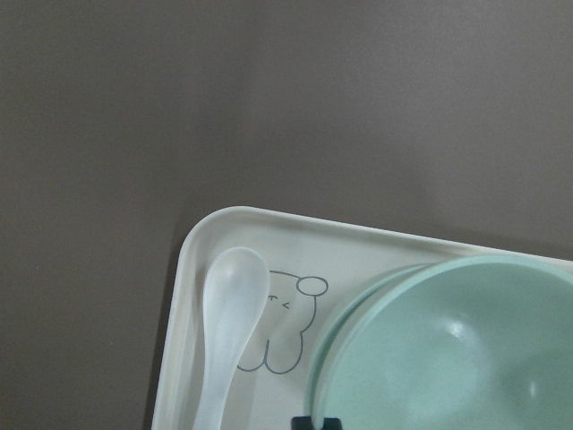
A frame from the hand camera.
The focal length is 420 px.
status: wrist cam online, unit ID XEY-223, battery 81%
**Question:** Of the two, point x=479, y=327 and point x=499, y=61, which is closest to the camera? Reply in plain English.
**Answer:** Looking at point x=479, y=327 and point x=499, y=61, the camera sits closer to point x=479, y=327.

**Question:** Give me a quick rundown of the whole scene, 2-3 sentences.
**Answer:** A white tray with rounded corners and a simple line-drawn cartoon animal sits on a plain grey-brown surface. A white spoon lies on its left side, and mint green bowls, apparently nested, fill the right side. A small dark piece, probably the gripper tip, shows at the bottom edge by the bowl rim.

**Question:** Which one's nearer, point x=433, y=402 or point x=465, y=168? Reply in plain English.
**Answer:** Between point x=433, y=402 and point x=465, y=168, the one closer to the camera is point x=433, y=402.

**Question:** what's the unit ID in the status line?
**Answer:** The unit ID is XEY-223.

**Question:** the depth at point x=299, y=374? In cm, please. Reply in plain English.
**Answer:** From the viewpoint of this photo, point x=299, y=374 is 25.6 centimeters away.

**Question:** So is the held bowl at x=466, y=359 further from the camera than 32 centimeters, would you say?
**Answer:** No

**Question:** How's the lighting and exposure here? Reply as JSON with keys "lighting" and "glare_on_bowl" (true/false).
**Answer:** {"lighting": "dim", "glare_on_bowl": true}

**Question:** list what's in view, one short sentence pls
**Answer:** There's a white tray with a cartoon drawing, a white spoon, mint green bowls and a grey-brown surface.

